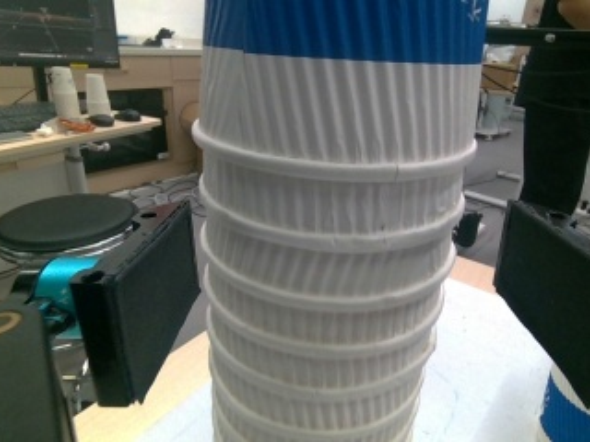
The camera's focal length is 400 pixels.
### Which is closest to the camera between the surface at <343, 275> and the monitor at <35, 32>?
The surface at <343, 275>.

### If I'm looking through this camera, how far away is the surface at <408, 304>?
About 9.1 centimetres.

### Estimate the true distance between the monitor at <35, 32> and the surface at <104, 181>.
About 110.3 centimetres.

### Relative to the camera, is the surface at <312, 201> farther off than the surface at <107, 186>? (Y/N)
N.

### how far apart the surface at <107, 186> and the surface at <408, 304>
About 265.7 centimetres.

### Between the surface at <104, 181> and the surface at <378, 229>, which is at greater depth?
The surface at <104, 181>.

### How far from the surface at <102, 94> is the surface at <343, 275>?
About 161.8 centimetres.

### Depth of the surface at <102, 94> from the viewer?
About 146.4 centimetres.

